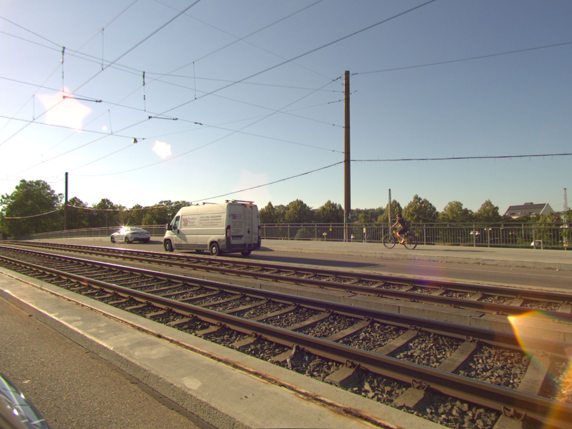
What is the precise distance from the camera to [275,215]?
53.1 ft

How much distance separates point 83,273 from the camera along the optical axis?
10538 millimetres

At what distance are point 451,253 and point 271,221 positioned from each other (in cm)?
791

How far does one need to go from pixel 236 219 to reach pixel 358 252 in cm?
643

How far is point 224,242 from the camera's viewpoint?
15607 mm

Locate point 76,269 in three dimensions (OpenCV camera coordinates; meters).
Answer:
(-6.49, 1.66, 11.19)

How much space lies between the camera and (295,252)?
20084mm

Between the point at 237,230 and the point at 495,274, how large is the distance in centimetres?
949

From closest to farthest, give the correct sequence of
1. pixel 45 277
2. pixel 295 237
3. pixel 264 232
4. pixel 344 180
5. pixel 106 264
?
pixel 45 277 < pixel 106 264 < pixel 264 232 < pixel 344 180 < pixel 295 237

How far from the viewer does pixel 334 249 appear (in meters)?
18.8

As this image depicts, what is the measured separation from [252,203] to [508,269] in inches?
383

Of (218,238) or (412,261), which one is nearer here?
(412,261)

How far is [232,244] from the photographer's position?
15.3m

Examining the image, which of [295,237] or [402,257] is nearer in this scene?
[402,257]

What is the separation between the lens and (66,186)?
63246 millimetres

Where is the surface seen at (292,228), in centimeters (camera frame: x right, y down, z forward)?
(47, 99, 2656)

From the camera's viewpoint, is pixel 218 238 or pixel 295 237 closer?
pixel 218 238

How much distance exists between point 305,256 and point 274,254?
6.51 feet

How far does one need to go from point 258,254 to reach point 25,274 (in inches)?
351

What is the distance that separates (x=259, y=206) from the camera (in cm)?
1557

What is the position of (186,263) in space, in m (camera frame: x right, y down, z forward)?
(-3.53, 1.68, 12.74)

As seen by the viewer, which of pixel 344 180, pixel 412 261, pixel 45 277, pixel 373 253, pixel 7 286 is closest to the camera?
pixel 7 286

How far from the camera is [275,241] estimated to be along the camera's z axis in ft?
52.8
